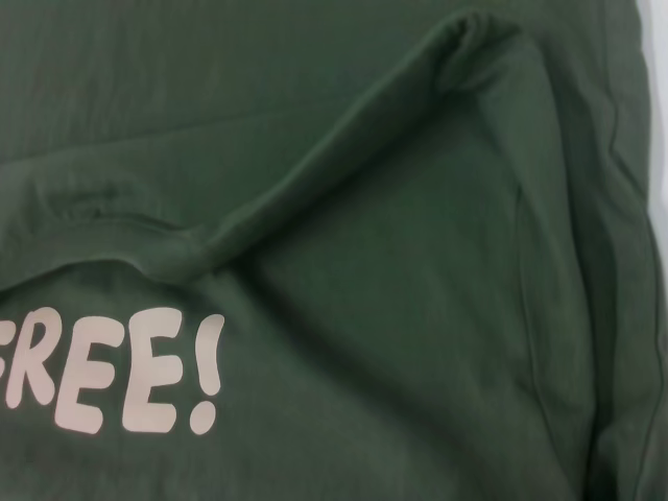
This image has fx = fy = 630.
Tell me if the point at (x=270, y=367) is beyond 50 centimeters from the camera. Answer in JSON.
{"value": false}
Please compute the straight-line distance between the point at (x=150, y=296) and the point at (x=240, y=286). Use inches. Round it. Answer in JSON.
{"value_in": 2}
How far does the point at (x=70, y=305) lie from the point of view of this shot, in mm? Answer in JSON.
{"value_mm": 331}
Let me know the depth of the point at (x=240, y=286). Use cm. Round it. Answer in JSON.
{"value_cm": 28}
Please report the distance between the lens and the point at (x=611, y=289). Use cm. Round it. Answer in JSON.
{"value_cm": 22}
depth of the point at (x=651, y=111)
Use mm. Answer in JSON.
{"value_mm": 226}
